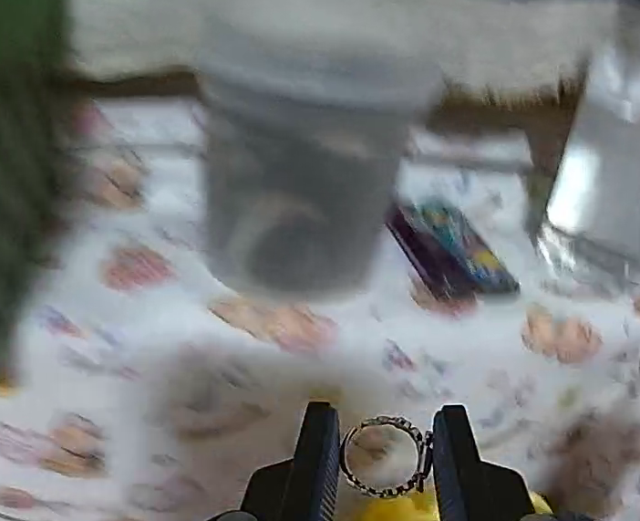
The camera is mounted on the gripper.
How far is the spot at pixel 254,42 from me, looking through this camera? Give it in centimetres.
17.1cm
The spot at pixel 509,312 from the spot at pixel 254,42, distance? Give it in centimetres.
15.8cm
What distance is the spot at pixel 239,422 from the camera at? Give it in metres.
0.225m
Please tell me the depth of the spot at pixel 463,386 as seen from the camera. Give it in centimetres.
23.3cm
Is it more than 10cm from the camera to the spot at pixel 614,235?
yes
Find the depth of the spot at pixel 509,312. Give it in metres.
0.240m
